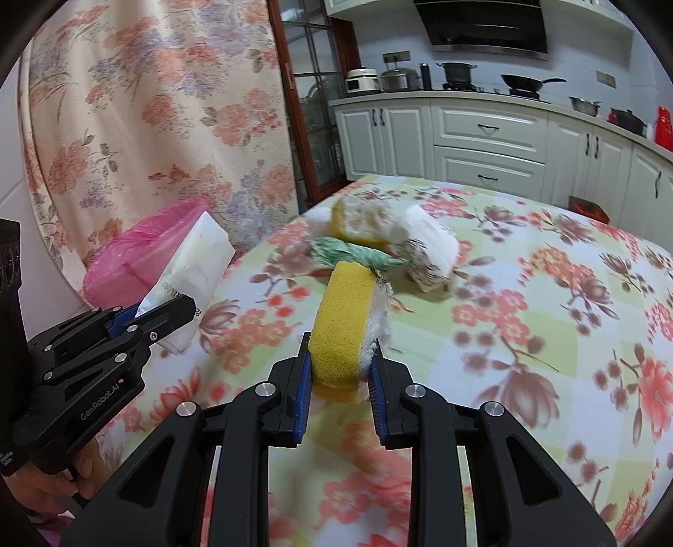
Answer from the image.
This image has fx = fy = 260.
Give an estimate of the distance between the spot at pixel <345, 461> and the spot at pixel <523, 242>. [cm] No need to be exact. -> roughly 29cm
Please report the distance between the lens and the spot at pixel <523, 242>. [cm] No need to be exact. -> roughly 25cm
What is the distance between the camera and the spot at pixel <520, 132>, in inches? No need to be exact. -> roughly 40in
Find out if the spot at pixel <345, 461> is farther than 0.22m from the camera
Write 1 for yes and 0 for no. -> 0
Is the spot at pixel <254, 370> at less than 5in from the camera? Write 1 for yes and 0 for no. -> 0
